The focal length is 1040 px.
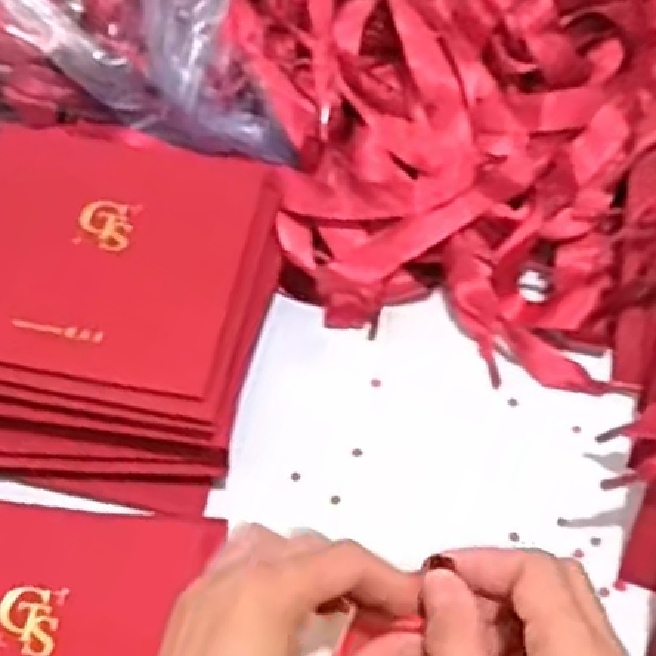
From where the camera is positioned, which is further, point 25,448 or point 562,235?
point 562,235

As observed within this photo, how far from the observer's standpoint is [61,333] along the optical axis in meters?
0.456

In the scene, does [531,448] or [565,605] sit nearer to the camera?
[565,605]

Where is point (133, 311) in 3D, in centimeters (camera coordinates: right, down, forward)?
(-8.8, -0.8, 46.5)

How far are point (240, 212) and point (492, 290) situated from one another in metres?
0.133

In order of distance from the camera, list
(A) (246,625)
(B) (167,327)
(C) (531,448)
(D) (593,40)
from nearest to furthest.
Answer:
(A) (246,625) → (B) (167,327) → (C) (531,448) → (D) (593,40)

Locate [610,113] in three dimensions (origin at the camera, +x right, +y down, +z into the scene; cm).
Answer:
(14.5, -11.1, 56.0)

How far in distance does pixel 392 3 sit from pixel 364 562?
1.033 feet

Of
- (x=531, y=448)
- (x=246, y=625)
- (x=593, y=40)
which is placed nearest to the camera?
(x=246, y=625)

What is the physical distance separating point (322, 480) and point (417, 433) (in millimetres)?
53

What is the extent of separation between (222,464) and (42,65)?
233 millimetres

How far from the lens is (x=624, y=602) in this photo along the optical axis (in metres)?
0.472

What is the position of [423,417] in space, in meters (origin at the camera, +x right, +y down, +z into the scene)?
(0.046, 0.044, 0.517)

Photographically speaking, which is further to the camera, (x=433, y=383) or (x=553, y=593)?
(x=433, y=383)

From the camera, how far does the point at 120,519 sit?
0.477 metres

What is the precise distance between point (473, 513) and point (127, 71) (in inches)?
11.14

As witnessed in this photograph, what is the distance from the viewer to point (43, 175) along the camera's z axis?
510 millimetres

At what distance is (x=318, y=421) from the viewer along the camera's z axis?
0.511 metres

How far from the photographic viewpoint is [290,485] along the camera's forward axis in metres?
0.493

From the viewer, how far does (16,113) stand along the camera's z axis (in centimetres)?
56.3

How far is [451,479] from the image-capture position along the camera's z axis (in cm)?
50.1

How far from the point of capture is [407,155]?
54.7 centimetres

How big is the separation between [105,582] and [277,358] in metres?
0.142
